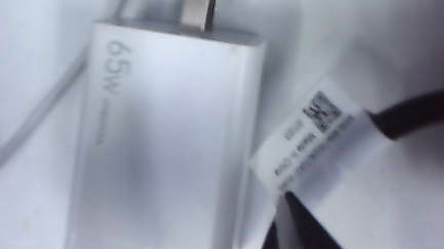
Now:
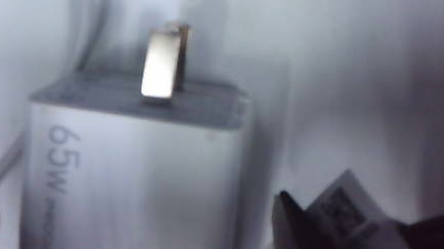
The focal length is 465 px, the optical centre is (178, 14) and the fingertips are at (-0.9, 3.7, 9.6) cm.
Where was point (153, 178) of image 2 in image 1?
[186, 83]
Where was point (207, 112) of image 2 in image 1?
[232, 37]
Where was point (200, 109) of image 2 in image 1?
[226, 36]
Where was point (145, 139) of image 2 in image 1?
[182, 52]
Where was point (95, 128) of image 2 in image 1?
[144, 43]
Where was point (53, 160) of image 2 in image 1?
[110, 68]
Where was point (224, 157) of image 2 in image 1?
[243, 66]
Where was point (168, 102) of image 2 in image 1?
[201, 32]
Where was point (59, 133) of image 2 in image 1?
[116, 47]
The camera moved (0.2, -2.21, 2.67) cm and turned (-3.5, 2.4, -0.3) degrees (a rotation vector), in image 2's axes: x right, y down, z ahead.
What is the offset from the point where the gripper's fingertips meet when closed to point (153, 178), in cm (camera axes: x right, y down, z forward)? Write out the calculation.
Same point in image 1: (186, 83)
Lens distortion: small
Corrected for the turn = (186, 83) rotated by (3.5, -2.4, 0.3) degrees = (166, 54)
Shift in y = 54 - 178 = -124 px
Pixels from centre = 54 - 14 = 40 px
Depth = (focal length * move down - pixels from centre * move ahead) / shift = (465 * (-2.21) - 40 * 2.67) / (-124) = (-1027.65 - 106.8) / (-124) = -1134.45 / (-124) = 9.1 cm
Right of the camera = (x - centre x) * depth / focal length = (153 - 178) * 9.1 / 465 = -0.5 cm
Down from the camera = (y - centre y) * depth / focal length = (178 - 14) * 9.1 / 465 = 3.2 cm
Offset = (right, down, depth) - fingertips = (-0.5, 3.2, 9.1) - (-0.9, 3.7, 9.6) = (0.4, -0.5, -0.5) cm
Would closing now pinch that exact spot? yes
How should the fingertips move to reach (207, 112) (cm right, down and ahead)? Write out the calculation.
Same point in image 1: (232, 37)
Lens distortion: small
Corrected for the turn = (232, 37) rotated by (3.5, -2.4, 0.3) degrees = (212, 9)
Shift in y = 9 - 112 = -103 px
Pixels from centre = 9 - 14 = -5 px
Depth = (focal length * move down - pixels from centre * move ahead) / shift = (465 * (-2.21) - (-5) * 2.67) / (-103) = (-1027.65 - (-13.35)) / (-103) = -1014.3 / (-103) = 9.8 cm
Right of the camera = (x - centre x) * depth / focal length = (207 - 178) * 9.8 / 465 = 0.6 cm
Down from the camera = (y - centre y) * depth / focal length = (112 - 14) * 9.8 / 465 = 2.1 cm
Offset = (right, down, depth) - fingertips = (0.6, 2.1, 9.8) - (-0.9, 3.7, 9.6) = (1.5, -1.6, 0.2) cm
Would closing now pinch that exact spot? maybe
